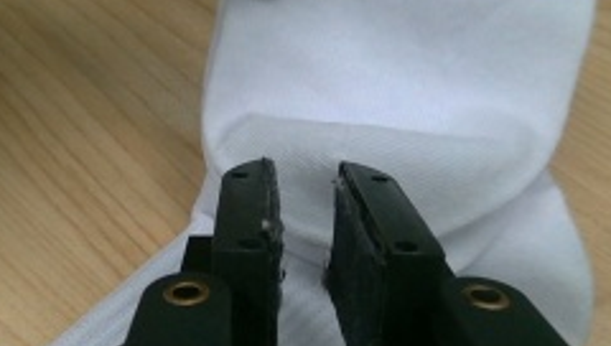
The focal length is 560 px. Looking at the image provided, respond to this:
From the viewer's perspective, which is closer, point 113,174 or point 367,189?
point 367,189

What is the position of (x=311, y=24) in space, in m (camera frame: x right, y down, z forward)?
(0.001, -0.034, 0.130)

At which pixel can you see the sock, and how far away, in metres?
(408, 87), 0.120 metres

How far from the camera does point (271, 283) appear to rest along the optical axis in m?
0.07

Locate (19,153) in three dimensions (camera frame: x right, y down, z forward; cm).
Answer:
(-8.1, -0.5, 15.1)

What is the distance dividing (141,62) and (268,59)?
0.218 feet

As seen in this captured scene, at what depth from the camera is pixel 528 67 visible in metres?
0.12

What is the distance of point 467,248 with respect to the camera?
0.12 meters

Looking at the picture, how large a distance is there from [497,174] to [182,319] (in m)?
0.07

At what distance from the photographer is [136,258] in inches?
5.37

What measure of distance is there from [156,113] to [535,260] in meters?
0.11

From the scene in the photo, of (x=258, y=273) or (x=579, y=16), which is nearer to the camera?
(x=258, y=273)

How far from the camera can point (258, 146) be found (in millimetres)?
112

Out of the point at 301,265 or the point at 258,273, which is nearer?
the point at 258,273

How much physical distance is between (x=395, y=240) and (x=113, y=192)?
9.6 centimetres

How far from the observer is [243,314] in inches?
2.88

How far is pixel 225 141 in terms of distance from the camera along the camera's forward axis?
11.7cm

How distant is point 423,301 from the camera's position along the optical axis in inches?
2.87
